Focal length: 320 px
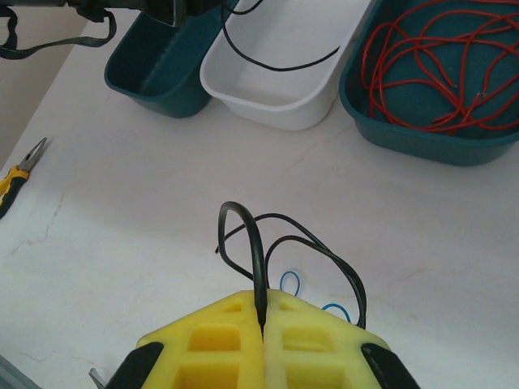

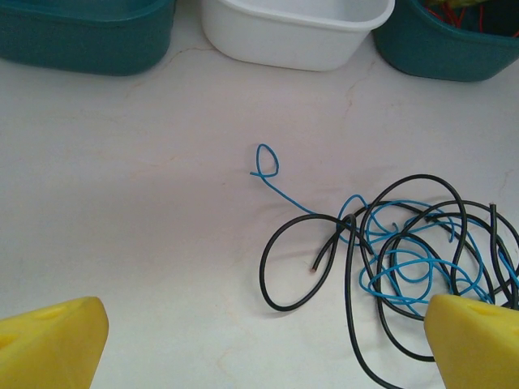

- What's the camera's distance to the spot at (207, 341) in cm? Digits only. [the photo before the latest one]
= 7.3
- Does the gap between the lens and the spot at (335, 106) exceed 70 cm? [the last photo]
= no
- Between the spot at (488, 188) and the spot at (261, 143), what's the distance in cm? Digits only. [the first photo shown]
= 23.5
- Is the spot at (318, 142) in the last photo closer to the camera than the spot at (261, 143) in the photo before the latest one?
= yes
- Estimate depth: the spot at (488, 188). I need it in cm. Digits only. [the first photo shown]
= 28.2
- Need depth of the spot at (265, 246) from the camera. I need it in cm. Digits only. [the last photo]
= 22.4
